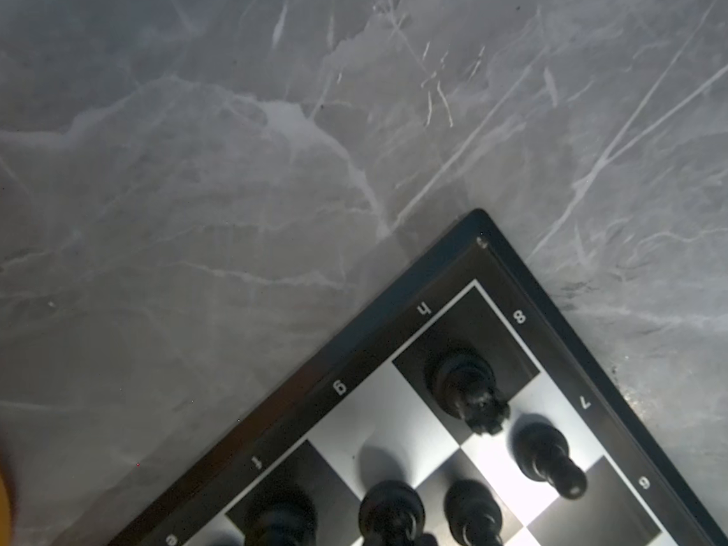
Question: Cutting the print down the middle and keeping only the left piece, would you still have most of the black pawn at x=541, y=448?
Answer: no

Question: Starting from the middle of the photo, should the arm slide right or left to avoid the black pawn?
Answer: left

